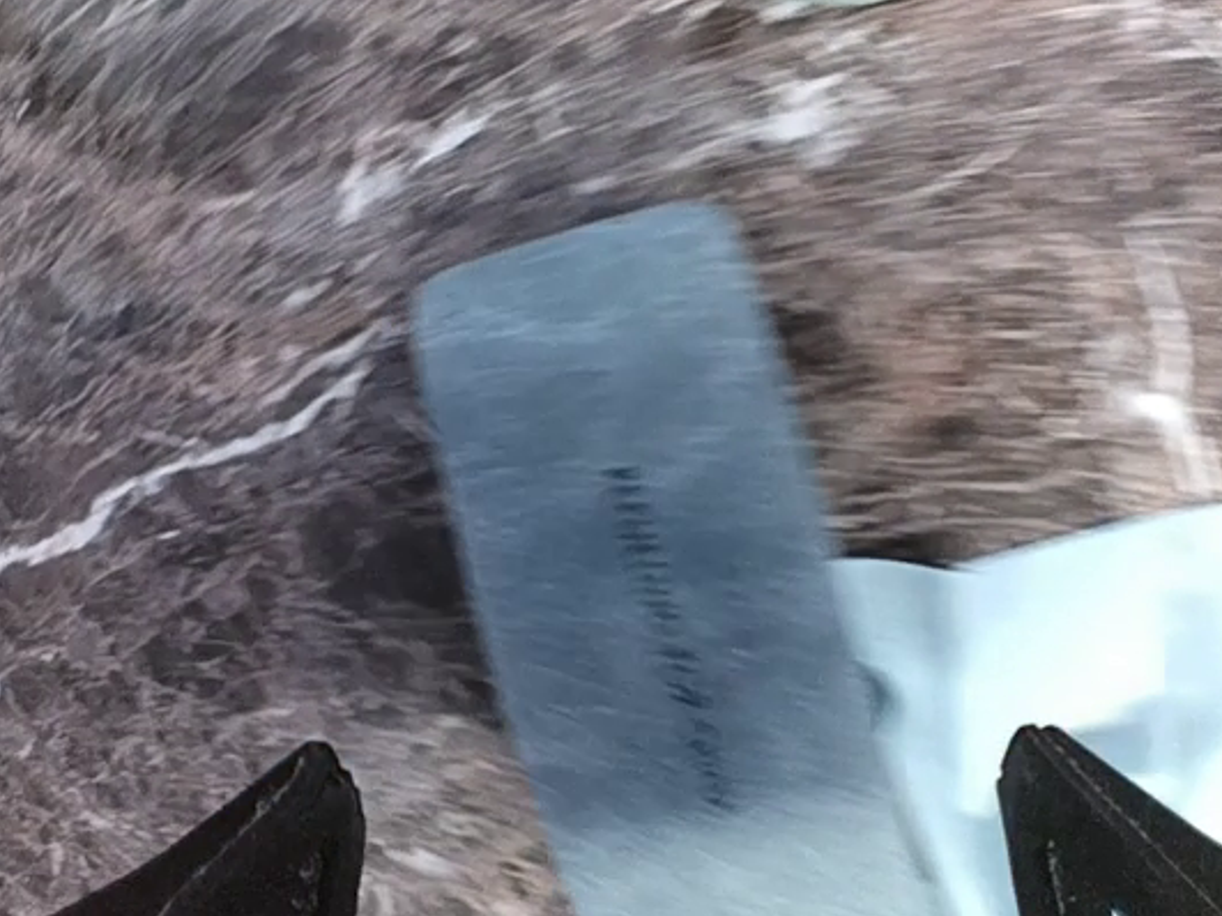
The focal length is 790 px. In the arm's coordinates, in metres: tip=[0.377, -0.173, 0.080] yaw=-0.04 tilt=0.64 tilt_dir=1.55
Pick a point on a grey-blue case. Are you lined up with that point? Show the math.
Grey-blue case: pixel (617, 553)
Spot straight below the gripper: (686, 727)
Gap right in the image ≈ -0.011 m
Gap up in the image ≈ 0.032 m
Image right, in the arm's axes = (cos(yaw), sin(yaw)) = (cos(-0.04), sin(-0.04)) = (0.999, -0.040)
Image up, in the arm's axes = (-sin(yaw), cos(yaw)) = (0.040, 0.999)
Move = gap right × image right + gap up × image up = -0.011 × (0.999, -0.040) + 0.032 × (0.040, 0.999) = (-0.010, 0.032) m
Target = tip + move = (0.377, -0.173) + (-0.010, 0.032) = (0.367, -0.141) m
Distance to move = √((-0.010)² + 0.032²) = 0.034 m
Lined up (within 0.02 m)? 0.034 ≥ 0.02, so no
